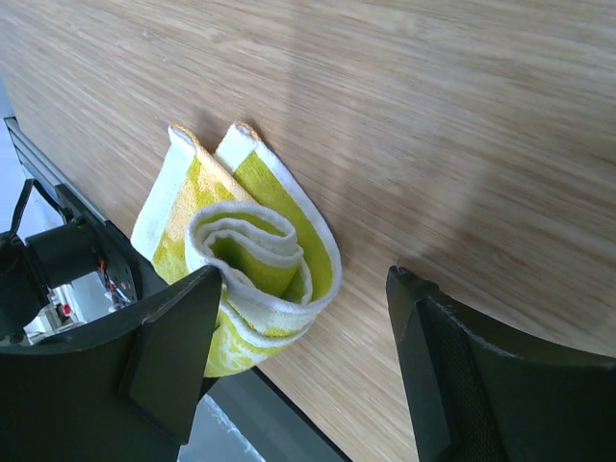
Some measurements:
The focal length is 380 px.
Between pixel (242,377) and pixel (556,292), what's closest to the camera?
pixel (556,292)
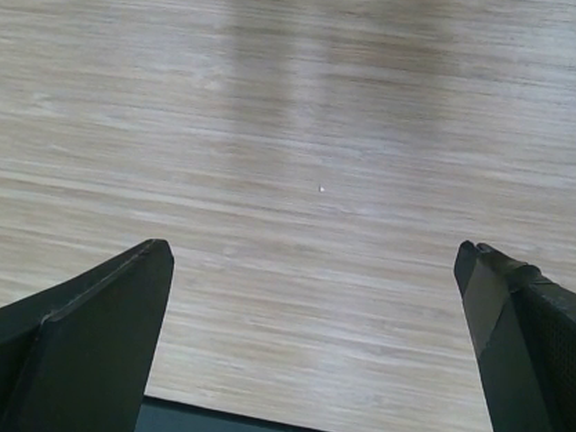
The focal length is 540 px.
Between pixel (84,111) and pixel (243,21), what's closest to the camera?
pixel (243,21)
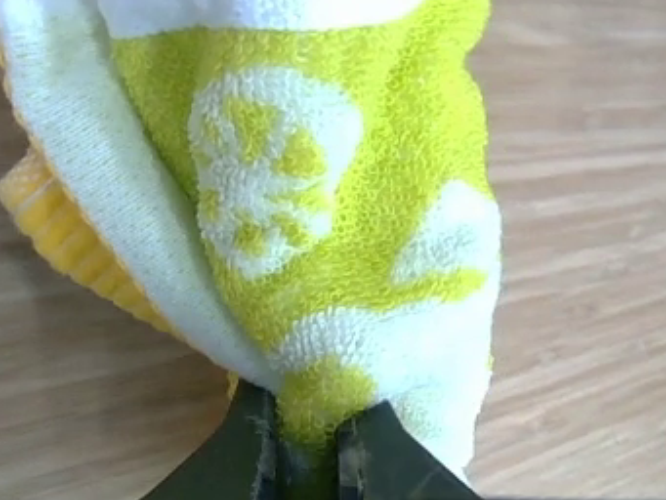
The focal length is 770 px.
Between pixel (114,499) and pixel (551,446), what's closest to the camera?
pixel (114,499)
